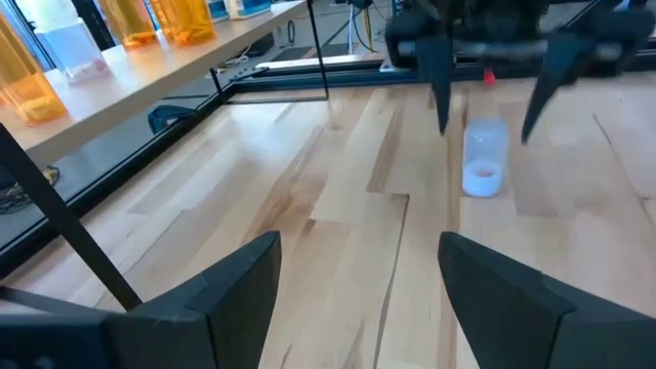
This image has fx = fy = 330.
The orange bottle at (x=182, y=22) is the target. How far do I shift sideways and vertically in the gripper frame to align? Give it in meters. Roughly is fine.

0.15 meters left, then 0.10 meters up.

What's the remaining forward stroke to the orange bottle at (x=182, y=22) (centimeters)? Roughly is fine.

26 centimeters.

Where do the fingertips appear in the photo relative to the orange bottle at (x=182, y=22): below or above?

Below.

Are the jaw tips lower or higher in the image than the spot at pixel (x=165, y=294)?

Higher.

